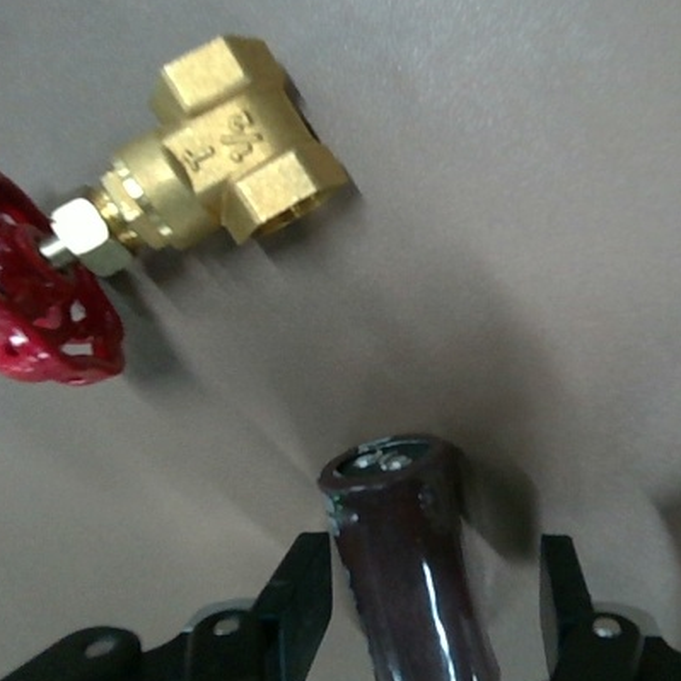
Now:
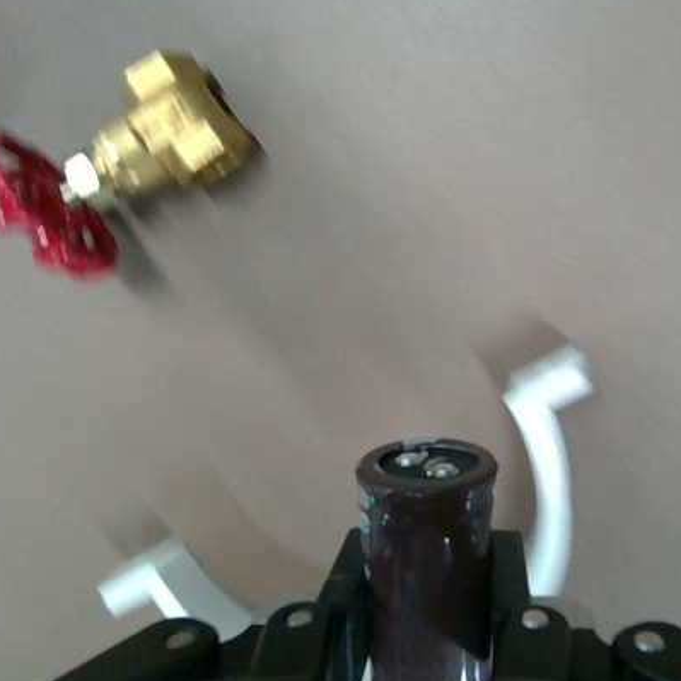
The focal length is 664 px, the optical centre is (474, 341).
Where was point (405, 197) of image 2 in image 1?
[567, 274]
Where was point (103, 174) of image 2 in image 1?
[112, 218]
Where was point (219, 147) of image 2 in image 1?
[306, 188]
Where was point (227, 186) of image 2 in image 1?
[295, 238]
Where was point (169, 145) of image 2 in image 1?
[226, 181]
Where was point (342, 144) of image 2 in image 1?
[479, 191]
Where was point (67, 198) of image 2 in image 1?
[49, 253]
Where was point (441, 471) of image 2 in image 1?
moved
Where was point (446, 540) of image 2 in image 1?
moved
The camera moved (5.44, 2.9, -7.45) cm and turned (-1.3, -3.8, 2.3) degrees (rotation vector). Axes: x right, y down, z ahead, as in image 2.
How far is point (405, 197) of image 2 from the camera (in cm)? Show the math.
In image 1: (567, 274)
Lens distortion: small
Corrected for the turn = (567, 274) rotated by (1.3, 3.8, -2.3) degrees = (610, 253)
Parallax in x = 610 - 405 = 205 px
Pixels from centre = 610 - 474 = 136 px
Depth = (focal length * move right - pixels from centre * move ahead) / parallax = (664 * 5.44 - 136 * (-7.45)) / 205 = (3612.16 - (-1013.2)) / 205 = 4625.36 / 205 = 22.6 cm
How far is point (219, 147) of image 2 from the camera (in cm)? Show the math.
In image 1: (306, 188)
Lens distortion: small
Corrected for the turn = (306, 188) rotated by (1.3, 3.8, -2.3) degrees = (345, 180)
Parallax in x = 345 - 219 = 126 px
Pixels from centre = 345 - 474 = -129 px
Depth = (focal length * move right - pixels from centre * move ahead) / parallax = (664 * 5.44 - (-129) * (-7.45)) / 126 = (3612.16 - 961.05) / 126 = 2651.11 / 126 = 21.0 cm
